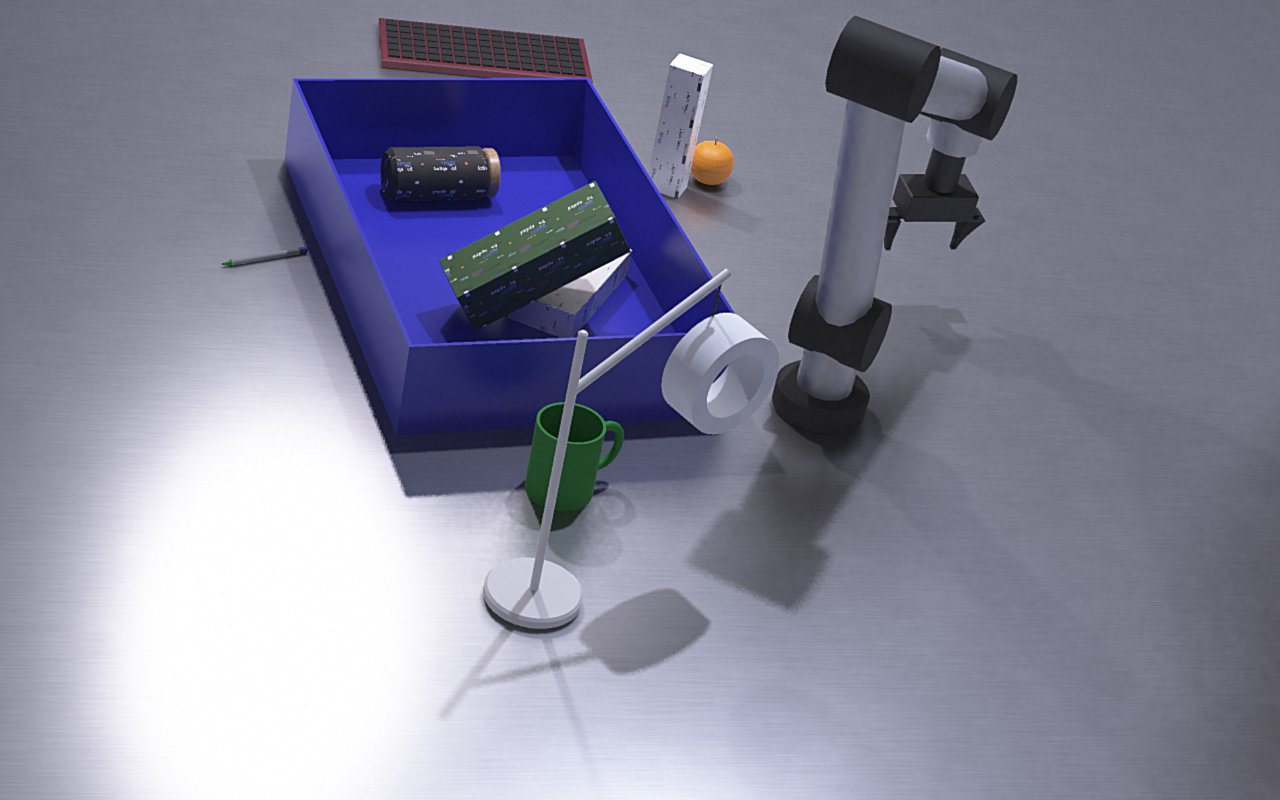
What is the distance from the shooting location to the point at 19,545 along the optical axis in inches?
96.27

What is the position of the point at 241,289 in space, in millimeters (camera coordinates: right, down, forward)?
(-474, -132, 2893)

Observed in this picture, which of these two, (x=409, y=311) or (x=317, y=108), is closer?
(x=409, y=311)

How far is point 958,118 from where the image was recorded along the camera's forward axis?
9.467 feet

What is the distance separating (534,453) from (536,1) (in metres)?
1.231

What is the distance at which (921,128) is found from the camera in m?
3.547

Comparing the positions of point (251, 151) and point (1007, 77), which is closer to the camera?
point (1007, 77)

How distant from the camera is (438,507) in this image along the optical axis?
2.615m

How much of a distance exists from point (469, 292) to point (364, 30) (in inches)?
31.13

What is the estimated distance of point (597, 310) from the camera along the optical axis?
2986 millimetres

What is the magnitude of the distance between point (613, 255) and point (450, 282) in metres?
0.197

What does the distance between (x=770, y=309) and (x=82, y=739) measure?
1150 millimetres

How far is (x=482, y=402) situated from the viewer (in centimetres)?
272.0

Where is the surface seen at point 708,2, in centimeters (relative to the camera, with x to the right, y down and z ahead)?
(10.6, -61.7, 377.2)

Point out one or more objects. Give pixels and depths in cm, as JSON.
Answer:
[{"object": "mug", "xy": [576, 457], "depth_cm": 260.7}, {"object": "box", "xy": [679, 124], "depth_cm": 319.5}]

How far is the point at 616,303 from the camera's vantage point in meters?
3.007

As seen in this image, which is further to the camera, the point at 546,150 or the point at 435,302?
the point at 546,150

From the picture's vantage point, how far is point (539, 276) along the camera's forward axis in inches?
112.92
